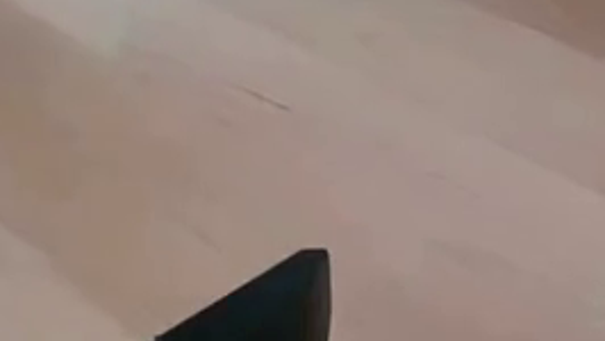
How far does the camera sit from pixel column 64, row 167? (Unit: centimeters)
roughly 37.8 centimeters
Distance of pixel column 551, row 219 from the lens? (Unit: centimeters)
roughly 25.7 centimeters
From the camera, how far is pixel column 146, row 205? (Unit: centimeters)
roughly 34.8 centimeters
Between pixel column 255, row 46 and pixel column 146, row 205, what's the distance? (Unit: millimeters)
roughly 86 millimeters
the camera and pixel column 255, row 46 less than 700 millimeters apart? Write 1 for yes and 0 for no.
1
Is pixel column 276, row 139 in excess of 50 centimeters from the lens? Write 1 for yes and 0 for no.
0
